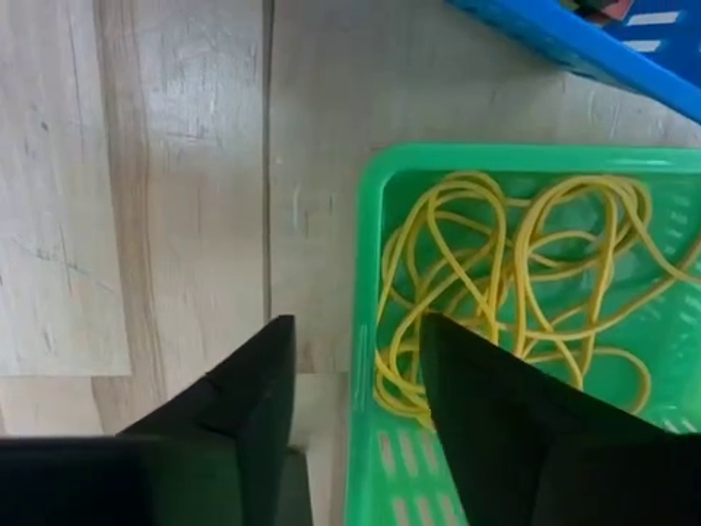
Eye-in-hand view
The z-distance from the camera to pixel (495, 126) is 5.6 inches.
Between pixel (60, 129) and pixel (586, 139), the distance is 6.0 inches.
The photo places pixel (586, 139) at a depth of 5.8 inches.
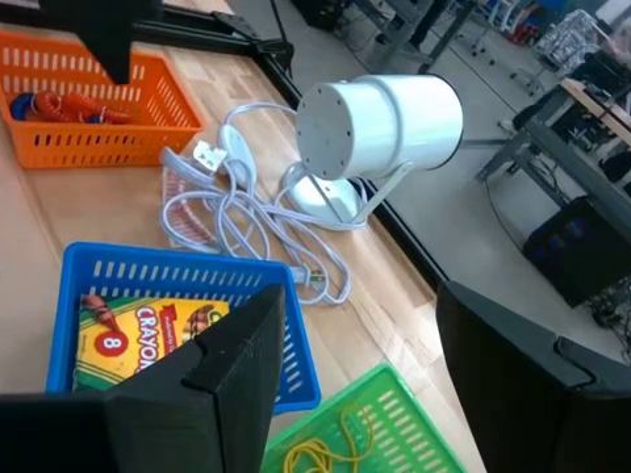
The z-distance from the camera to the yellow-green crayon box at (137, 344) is 10.4 inches.
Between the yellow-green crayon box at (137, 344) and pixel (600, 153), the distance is 121.6 inches.
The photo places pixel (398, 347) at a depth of 16.6 inches.
